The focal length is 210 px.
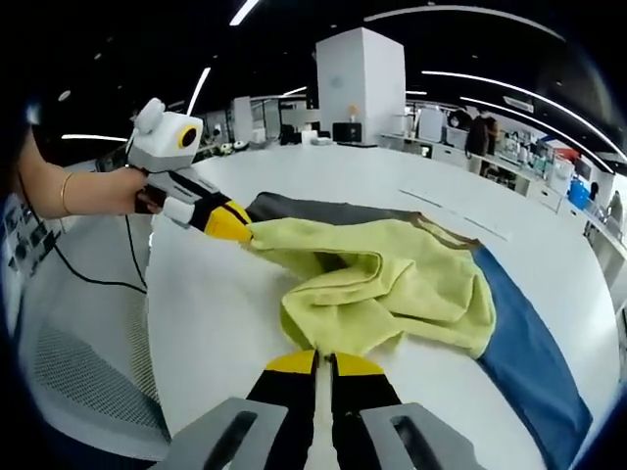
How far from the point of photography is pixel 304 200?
1.426 feet

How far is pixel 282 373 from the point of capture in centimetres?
8.0

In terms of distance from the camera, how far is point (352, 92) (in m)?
2.281

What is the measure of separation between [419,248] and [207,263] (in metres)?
0.296

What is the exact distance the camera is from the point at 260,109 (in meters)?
4.314

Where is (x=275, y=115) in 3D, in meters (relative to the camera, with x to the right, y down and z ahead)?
(-1.201, -3.674, 4.527)

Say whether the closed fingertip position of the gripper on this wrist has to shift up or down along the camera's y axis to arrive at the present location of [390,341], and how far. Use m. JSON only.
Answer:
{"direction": "down", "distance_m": 0.023}

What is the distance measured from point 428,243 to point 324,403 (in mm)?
216

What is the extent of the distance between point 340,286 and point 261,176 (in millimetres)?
591

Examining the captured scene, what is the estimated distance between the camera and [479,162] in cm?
192.9

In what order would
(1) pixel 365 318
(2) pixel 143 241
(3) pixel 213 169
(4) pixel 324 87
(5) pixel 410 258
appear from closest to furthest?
(1) pixel 365 318 → (5) pixel 410 258 → (2) pixel 143 241 → (3) pixel 213 169 → (4) pixel 324 87

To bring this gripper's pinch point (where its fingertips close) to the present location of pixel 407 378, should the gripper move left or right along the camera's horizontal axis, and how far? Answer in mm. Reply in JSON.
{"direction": "right", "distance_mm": 57}

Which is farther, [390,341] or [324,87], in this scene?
[324,87]

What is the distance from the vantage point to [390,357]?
150 mm

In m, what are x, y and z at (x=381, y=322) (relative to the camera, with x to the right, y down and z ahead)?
(0.048, 0.055, 0.154)

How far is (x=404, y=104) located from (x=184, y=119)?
365.8cm

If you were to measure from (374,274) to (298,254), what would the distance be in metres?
0.076

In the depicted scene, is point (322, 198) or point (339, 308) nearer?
point (339, 308)

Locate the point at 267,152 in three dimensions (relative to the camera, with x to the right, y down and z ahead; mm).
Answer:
(-320, -610, 1117)

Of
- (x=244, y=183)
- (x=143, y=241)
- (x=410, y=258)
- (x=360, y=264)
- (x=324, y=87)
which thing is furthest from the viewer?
(x=324, y=87)

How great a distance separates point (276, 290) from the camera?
22.4cm

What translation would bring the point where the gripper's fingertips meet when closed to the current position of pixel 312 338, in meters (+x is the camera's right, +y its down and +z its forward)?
(-0.017, 0.003, 0.006)

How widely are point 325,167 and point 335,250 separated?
0.555 m

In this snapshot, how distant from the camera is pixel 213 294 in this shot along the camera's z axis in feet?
0.744

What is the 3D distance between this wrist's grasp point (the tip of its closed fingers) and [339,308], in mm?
34

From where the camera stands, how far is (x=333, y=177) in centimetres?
56.5

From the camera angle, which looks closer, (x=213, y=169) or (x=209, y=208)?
(x=209, y=208)
